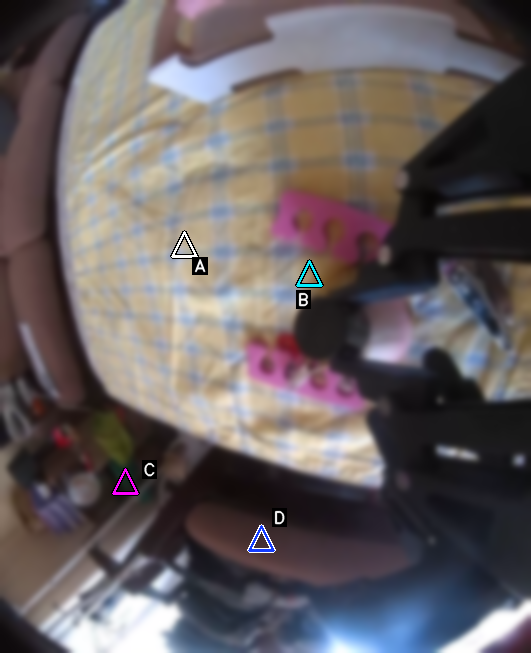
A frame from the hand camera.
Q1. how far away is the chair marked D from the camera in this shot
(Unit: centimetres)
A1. 47.6 centimeters

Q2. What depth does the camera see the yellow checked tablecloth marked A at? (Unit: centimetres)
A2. 17.9 centimeters

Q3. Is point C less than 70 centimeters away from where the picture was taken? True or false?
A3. false

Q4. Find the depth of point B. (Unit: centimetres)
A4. 15.3 centimeters

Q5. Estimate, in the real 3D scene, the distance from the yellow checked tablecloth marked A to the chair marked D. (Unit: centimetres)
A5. 65.9 centimeters

